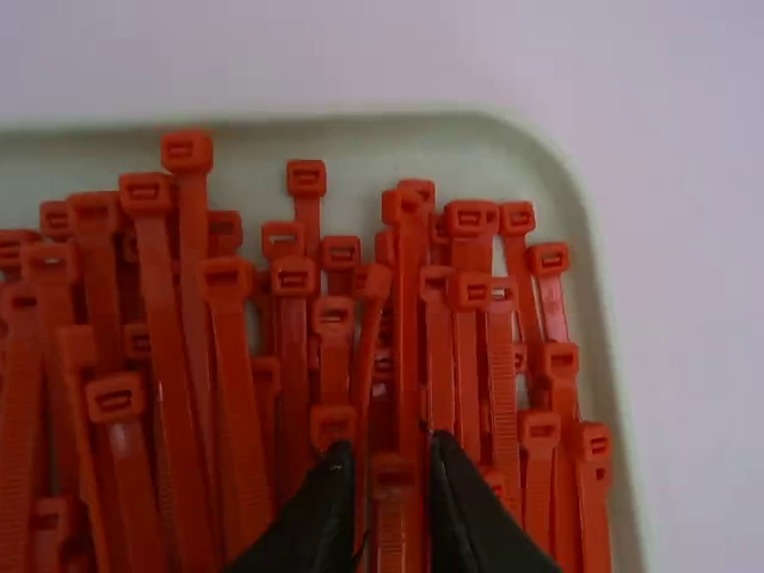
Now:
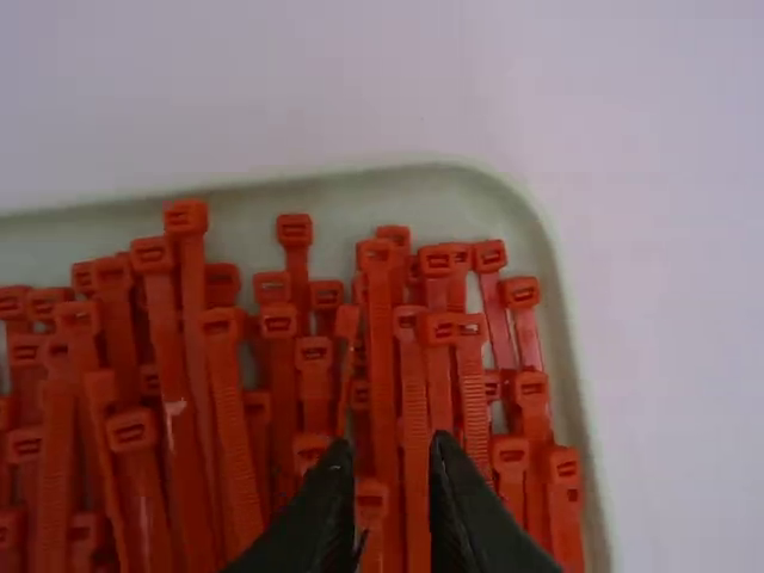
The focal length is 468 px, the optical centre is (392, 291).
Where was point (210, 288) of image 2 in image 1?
[211, 237]
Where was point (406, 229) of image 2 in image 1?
[430, 184]
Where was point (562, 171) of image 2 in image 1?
[588, 135]
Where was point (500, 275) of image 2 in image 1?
[527, 239]
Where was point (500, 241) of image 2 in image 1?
[528, 203]
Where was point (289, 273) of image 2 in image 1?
[302, 225]
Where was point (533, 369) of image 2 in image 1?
[560, 341]
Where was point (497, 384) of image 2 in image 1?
[523, 356]
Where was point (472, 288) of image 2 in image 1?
[497, 252]
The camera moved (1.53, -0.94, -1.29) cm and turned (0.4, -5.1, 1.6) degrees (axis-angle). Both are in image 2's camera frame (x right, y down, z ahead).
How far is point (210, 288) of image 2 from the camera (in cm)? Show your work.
Same point in image 1: (211, 237)
Lens distortion: small
Without the rotation = (211, 237) rotated by (-0.4, 5.1, -1.6) degrees = (256, 246)
Parallax in x = 256 - 210 = 46 px
Pixels from centre = 256 - 392 = -136 px
Depth = (focal length * move right - pixels from centre * move ahead) / parallax = (468 * 1.53 - (-136) * (-1.29)) / 46 = (716.04 - 175.44) / 46 = 540.6 / 46 = 11.8 cm
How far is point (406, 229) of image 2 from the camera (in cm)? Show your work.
Same point in image 1: (430, 184)
Lens distortion: small
Without the rotation = (430, 184) rotated by (-0.4, 5.1, -1.6) degrees = (469, 185)
Parallax in x = 469 - 406 = 63 px
Pixels from centre = 469 - 392 = 77 px
Depth = (focal length * move right - pixels from centre * move ahead) / parallax = (468 * 1.53 - 77 * (-1.29)) / 63 = (716.04 - (-99.33)) / 63 = 815.37 / 63 = 12.9 cm
